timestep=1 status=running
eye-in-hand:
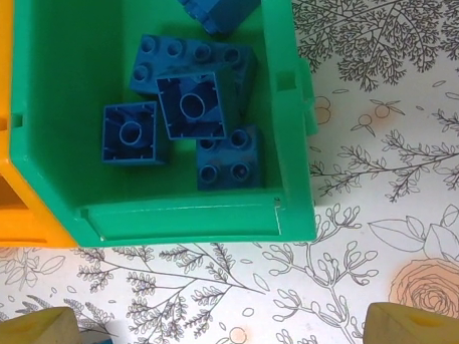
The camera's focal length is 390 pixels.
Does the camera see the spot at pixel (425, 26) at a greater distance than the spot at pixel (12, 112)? Yes
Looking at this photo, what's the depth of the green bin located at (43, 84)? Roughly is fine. Around 17 cm
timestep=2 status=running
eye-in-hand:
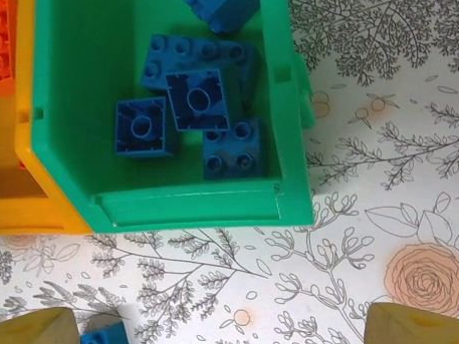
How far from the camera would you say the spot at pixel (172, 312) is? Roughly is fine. Around 23 cm
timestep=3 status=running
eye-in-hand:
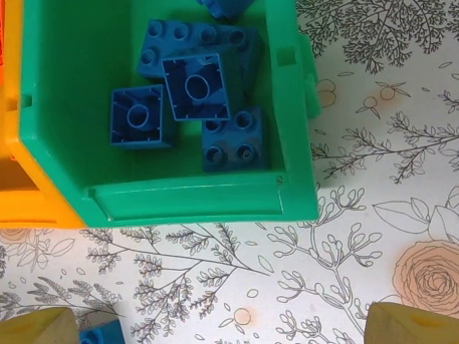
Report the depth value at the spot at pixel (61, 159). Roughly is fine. Around 18 cm
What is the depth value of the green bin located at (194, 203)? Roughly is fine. Around 18 cm
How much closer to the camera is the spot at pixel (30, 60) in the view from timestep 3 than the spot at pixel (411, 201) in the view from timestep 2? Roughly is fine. 3 cm
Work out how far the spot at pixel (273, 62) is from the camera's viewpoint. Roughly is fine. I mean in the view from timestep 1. Around 13 cm
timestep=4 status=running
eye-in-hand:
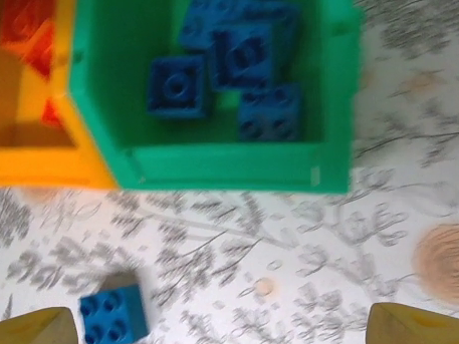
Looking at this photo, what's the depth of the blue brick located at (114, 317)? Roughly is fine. Around 22 cm
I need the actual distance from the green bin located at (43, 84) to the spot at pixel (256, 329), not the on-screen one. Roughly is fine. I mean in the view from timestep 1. Around 16 cm
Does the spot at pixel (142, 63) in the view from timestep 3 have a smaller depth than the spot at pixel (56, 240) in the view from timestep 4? Yes
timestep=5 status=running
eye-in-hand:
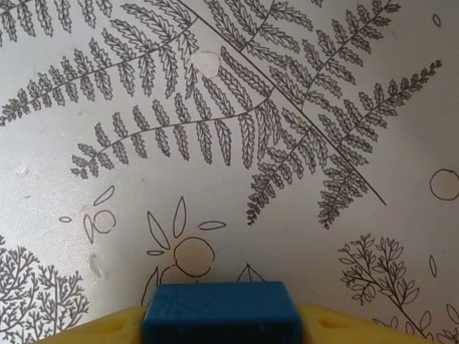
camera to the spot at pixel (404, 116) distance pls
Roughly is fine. Around 10 cm
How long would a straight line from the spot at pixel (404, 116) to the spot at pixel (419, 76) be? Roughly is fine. Around 1 cm
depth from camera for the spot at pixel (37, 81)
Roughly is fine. Around 9 cm
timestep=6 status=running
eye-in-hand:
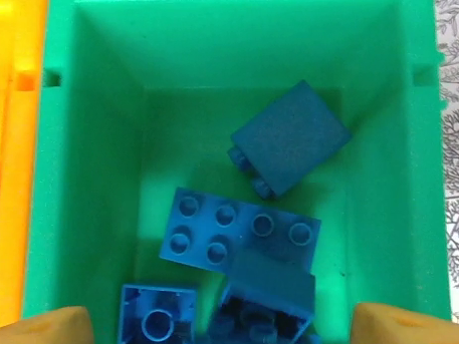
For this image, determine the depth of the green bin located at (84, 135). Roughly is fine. Around 13 cm
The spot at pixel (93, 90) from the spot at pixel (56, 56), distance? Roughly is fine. Around 2 cm
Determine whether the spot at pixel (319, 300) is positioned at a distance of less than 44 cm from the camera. Yes
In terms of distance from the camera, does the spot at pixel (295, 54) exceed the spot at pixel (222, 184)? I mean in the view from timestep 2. No
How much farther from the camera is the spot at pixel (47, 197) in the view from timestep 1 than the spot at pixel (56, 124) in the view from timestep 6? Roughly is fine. 6 cm
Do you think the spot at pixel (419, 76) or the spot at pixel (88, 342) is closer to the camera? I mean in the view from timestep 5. The spot at pixel (88, 342)
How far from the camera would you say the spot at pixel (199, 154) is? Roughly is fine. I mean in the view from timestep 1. Around 20 cm
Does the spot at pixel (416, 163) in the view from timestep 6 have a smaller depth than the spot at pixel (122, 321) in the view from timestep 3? Yes
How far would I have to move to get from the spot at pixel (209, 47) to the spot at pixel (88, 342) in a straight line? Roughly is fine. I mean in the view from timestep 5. Around 7 cm
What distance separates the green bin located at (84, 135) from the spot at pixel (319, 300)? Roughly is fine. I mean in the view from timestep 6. Around 12 cm
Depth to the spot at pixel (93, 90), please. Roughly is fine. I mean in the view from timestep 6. Around 14 cm
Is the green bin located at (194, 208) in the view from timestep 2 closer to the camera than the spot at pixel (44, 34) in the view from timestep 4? Yes
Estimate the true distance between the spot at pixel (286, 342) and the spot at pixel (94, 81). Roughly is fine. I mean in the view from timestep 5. Around 7 cm
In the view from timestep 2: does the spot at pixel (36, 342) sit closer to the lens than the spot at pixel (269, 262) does Yes
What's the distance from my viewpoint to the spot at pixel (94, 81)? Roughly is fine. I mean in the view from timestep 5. Around 10 cm
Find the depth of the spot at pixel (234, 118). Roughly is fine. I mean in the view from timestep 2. Around 20 cm
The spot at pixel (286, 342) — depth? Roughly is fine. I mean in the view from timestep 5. Around 8 cm
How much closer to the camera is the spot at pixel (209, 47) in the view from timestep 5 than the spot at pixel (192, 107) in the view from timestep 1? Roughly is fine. 9 cm
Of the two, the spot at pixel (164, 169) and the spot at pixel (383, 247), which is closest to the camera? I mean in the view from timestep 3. The spot at pixel (383, 247)
